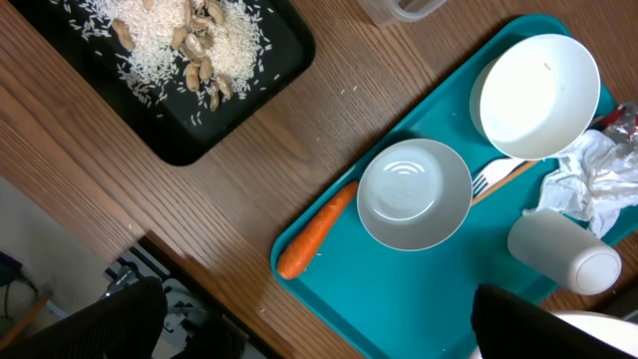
Q1. Do I correct left or right to get aligned with the carrot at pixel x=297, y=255? Reply in plain English.
A1. I'm going with left.

Q2. Tell the distance of the fingers tips to the black tray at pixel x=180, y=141. (Unit: mm) Reply in plain English.
A2. 300 millimeters, roughly.

Q3. Compute the distance along the gripper's forward axis from the finger tips to the carrot. (Unit: mm) Reply in plain English.
A3. 216 millimeters from the fingertips.

